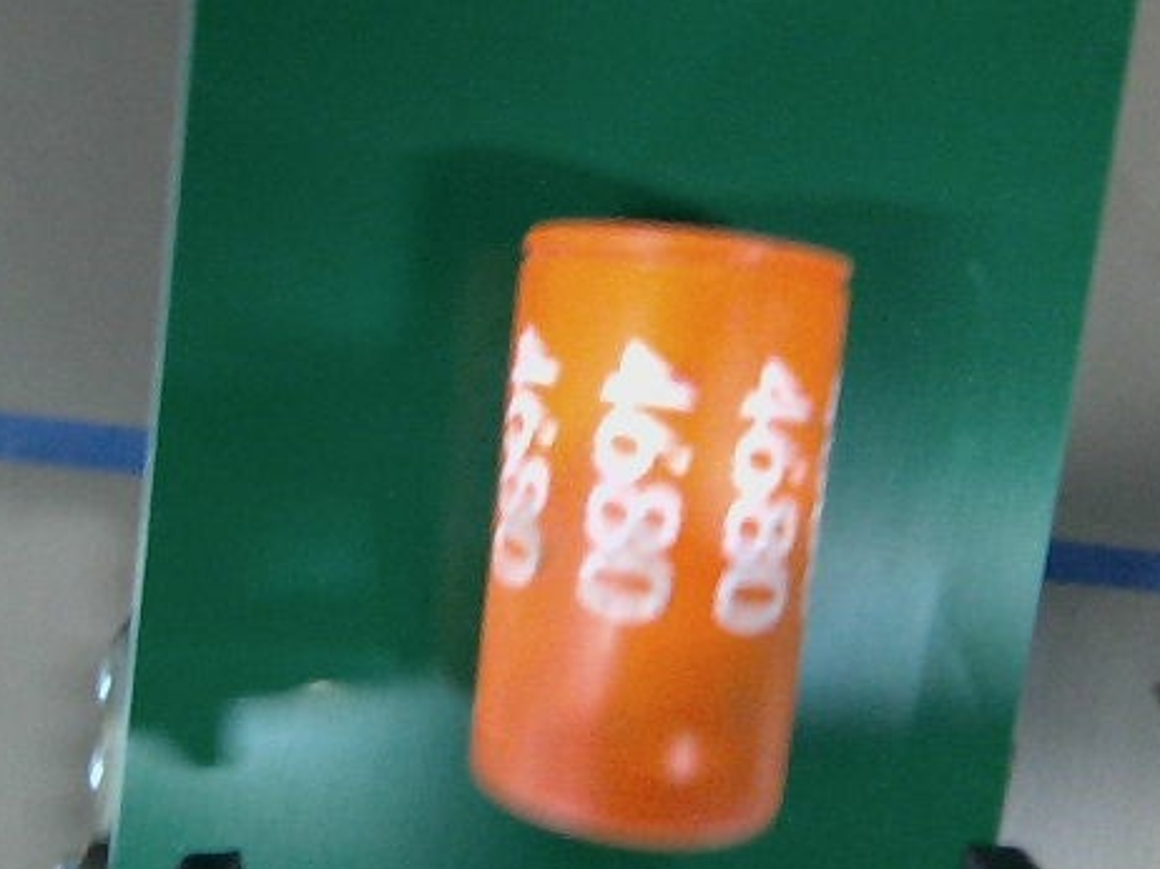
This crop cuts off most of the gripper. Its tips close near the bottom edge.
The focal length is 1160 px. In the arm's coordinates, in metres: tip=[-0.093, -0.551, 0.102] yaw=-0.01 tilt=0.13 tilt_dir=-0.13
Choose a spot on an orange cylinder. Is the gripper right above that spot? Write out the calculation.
Orange cylinder: pixel (679, 347)
Where the gripper would land: (568, 777)
Gap right in the picture ≈ 0.008 m
Gap up in the picture ≈ 0.072 m
Picture right, in the arm's axes = (cos(yaw), sin(yaw)) = (cos(-0.01), sin(-0.01)) = (1.000, -0.010)
Picture up, in the arm's axes = (-sin(yaw), cos(yaw)) = (0.010, 1.000)
Move = gap right × picture right + gap up × picture up = 0.008 × (1.000, -0.010) + 0.072 × (0.010, 1.000) = (0.009, 0.072) m
Target = tip + move = (-0.093, -0.551) + (0.009, 0.072) = (-0.084, -0.479) m
Distance to move = √(0.009² + 0.072²) = 0.073 m
Lined up (within 0.02 m)? 0.073 ≥ 0.02, so no
